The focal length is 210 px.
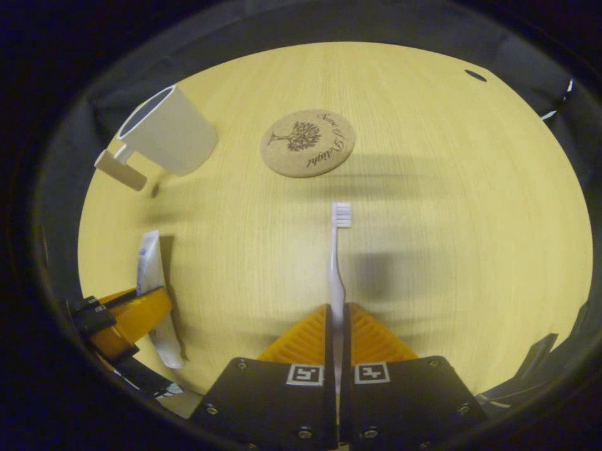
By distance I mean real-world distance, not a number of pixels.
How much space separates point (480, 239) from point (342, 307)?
14.1cm

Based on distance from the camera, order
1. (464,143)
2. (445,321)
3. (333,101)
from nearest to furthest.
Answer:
(445,321)
(464,143)
(333,101)

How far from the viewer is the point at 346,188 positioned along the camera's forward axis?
16.5cm

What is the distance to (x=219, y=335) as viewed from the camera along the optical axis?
0.524 feet

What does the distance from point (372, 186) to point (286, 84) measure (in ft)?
0.72

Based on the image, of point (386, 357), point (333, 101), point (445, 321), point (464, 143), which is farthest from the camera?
point (333, 101)

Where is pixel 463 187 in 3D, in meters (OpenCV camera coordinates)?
(0.149, -0.043, 0.140)

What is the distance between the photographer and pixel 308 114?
18.9cm

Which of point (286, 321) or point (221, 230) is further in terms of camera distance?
point (221, 230)

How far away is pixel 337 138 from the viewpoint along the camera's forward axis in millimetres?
173

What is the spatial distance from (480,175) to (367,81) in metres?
0.20

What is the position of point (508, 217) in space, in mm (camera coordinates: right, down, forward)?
(203, -11, 119)

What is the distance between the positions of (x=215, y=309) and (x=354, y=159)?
0.20 m

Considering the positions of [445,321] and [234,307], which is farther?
[234,307]

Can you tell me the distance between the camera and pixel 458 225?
13.5cm

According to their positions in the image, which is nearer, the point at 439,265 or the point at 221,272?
the point at 439,265

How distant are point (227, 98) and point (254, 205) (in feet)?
0.75

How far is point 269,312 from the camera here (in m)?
0.15

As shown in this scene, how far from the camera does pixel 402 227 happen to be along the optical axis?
147mm

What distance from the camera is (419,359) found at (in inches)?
2.26

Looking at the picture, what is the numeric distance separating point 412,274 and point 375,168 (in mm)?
109

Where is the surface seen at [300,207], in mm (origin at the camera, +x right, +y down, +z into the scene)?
(0, -17, 169)

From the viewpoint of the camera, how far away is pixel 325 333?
0.345 ft
